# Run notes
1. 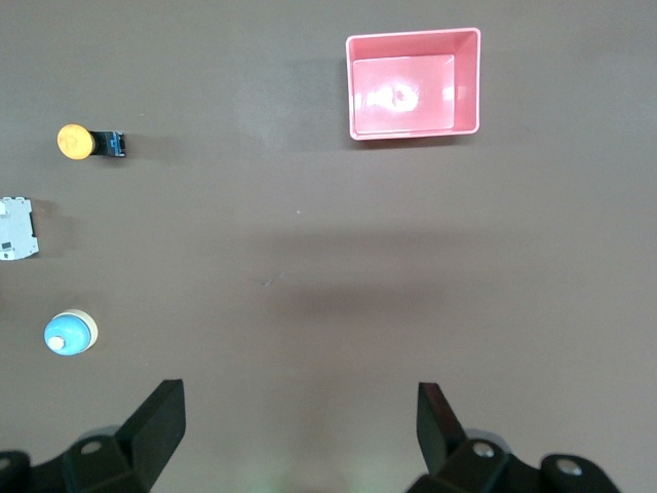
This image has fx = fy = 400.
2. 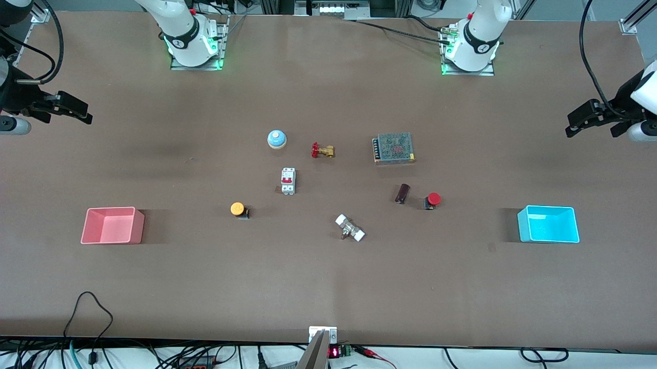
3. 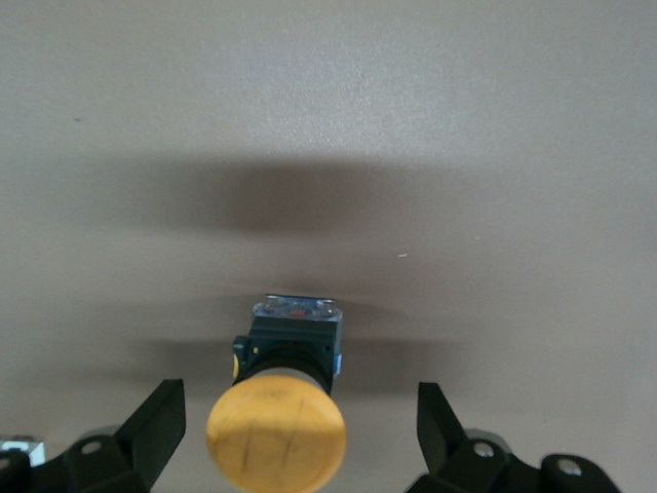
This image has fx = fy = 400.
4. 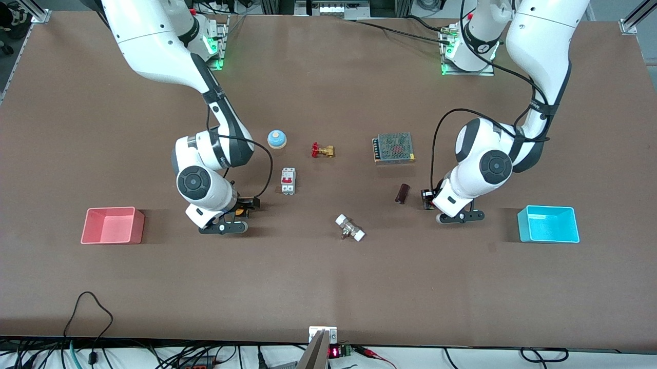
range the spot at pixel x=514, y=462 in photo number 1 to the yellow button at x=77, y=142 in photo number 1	50.9 cm
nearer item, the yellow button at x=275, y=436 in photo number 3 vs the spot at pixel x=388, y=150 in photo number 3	the yellow button at x=275, y=436 in photo number 3
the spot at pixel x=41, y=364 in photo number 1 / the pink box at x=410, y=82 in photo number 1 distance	66.3 cm
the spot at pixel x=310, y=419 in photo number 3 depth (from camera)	10.4 cm
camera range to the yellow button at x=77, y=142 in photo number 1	44.4 cm
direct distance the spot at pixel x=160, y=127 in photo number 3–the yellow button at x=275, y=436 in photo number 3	12.6 cm
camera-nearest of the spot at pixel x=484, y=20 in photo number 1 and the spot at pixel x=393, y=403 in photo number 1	the spot at pixel x=484, y=20 in photo number 1
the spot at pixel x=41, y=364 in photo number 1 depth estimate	59.0 cm
